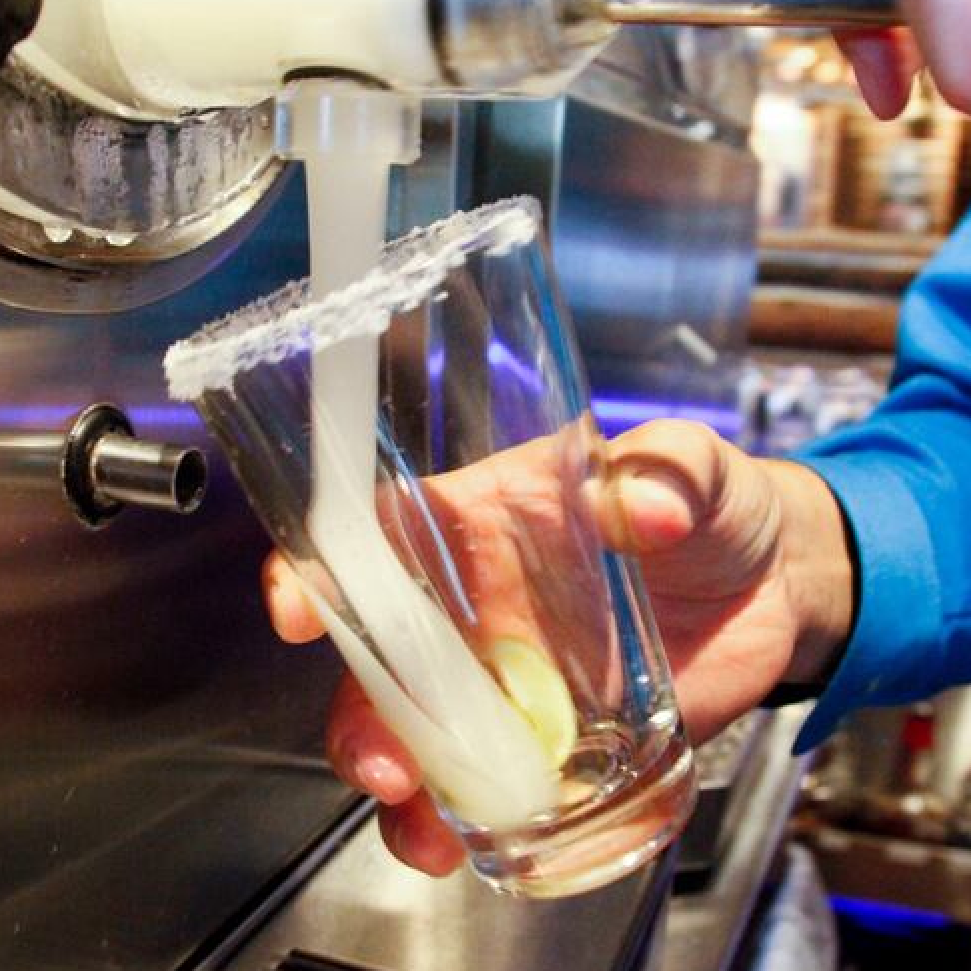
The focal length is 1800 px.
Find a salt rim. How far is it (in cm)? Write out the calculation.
Location: (345, 305)
Opposite edges: (169, 381), (537, 213)
Apparent span = sqrt((537 - 169)^2 + (381 - 213)^2) = 405 px
Real span ≈ 8.5 cm
Depth = focal length * real span / apparent span = 1800 * 8.5 / 405 = 37.8 cm
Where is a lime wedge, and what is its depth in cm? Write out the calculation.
Location: (537, 695)
Opposite edges: (505, 639), (569, 753)
Apparent span = sqrt((569 - 505)^2 + (753 - 639)^2) = 131 px
Real span ≈ 3.1 cm
Depth = focal length * real span / apparent span = 1800 * 3.1 / 131 = 42.6 cm
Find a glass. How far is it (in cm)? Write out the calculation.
Location: (461, 543)
Opposite edges: (353, 285), (611, 879)
Apparent span = sqrt((611 - 353)^2 + (879 - 285)^2) = 648 px
Real span ≈ 14.8 cm
Depth = focal length * real span / apparent span = 1800 * 14.8 / 648 = 41.1 cm
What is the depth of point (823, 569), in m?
0.639
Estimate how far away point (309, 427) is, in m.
0.384
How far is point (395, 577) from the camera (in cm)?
40.2
